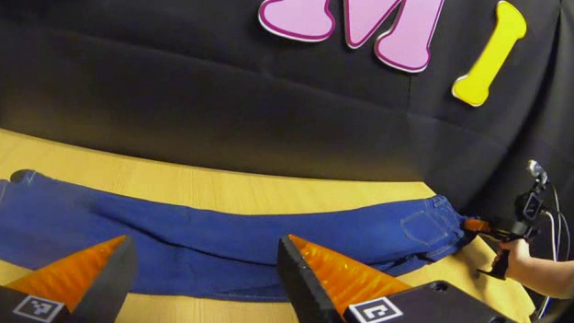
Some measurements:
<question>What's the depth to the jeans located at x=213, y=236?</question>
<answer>45.1 centimetres</answer>
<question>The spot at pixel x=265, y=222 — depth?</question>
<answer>53.2 centimetres</answer>
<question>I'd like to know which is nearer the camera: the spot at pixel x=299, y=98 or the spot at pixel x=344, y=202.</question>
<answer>the spot at pixel x=299, y=98</answer>
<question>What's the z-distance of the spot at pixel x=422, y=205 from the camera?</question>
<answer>71.9 centimetres</answer>
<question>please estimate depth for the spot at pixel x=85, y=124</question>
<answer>42.6 centimetres</answer>
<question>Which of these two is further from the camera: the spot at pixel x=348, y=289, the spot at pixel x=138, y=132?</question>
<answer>the spot at pixel x=138, y=132</answer>
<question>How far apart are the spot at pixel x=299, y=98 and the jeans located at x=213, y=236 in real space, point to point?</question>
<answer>28.8 centimetres</answer>
